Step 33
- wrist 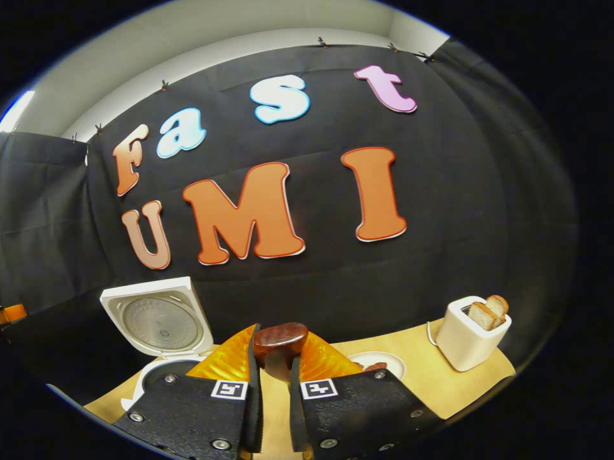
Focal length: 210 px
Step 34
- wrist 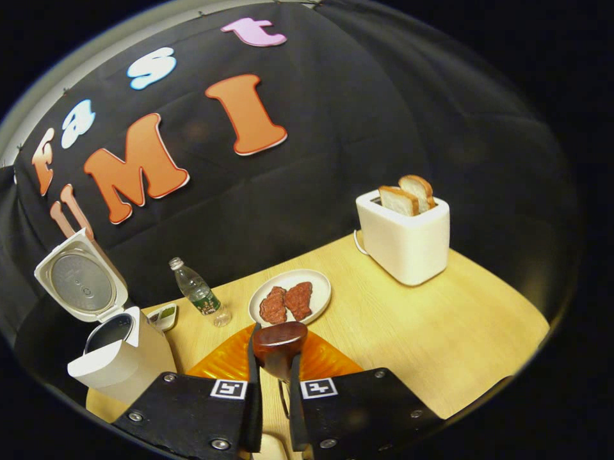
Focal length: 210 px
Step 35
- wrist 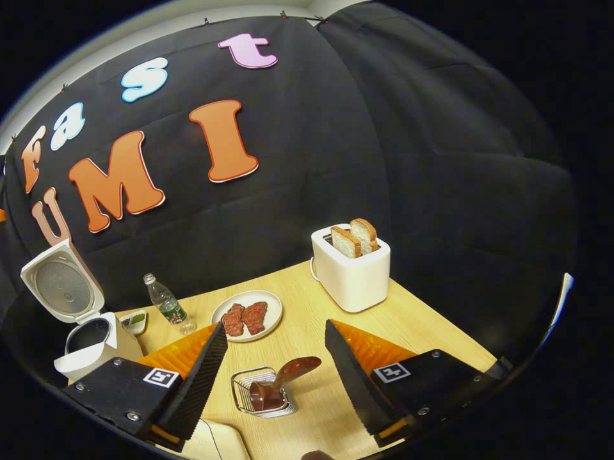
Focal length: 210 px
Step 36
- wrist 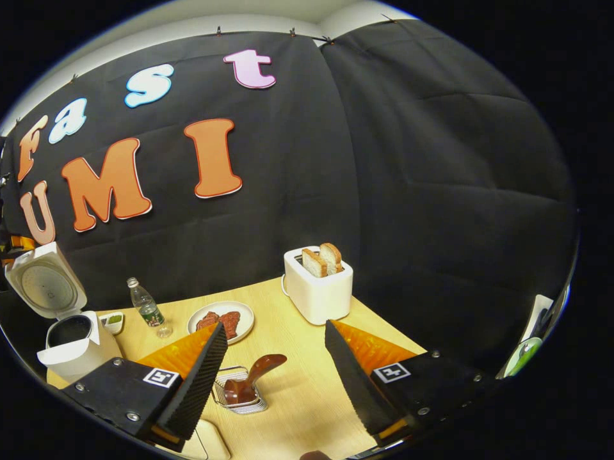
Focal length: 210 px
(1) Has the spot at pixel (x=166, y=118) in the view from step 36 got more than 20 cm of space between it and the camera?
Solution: yes
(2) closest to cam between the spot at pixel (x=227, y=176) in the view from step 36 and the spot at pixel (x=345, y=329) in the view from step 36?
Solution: the spot at pixel (x=345, y=329) in the view from step 36
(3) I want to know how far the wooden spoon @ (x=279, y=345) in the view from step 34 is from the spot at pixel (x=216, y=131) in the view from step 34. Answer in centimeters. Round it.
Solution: 60 cm
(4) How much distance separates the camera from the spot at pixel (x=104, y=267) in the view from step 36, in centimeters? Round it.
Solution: 47 cm
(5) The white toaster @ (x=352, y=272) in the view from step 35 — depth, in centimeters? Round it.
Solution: 38 cm
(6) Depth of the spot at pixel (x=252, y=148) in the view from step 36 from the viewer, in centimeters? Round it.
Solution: 63 cm
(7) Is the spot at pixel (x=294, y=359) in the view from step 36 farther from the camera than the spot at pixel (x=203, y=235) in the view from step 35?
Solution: no
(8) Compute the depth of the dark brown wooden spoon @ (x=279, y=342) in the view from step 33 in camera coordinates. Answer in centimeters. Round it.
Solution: 9 cm
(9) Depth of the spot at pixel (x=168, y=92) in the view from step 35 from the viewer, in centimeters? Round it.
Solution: 40 cm
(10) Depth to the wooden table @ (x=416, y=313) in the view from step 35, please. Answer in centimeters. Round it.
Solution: 38 cm
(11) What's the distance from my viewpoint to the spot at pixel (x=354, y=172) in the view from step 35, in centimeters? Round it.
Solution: 72 cm
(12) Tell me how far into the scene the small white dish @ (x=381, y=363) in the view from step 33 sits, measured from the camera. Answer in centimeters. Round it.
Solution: 42 cm
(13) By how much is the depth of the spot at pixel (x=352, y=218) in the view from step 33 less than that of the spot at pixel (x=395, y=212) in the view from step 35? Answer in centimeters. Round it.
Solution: 19 cm
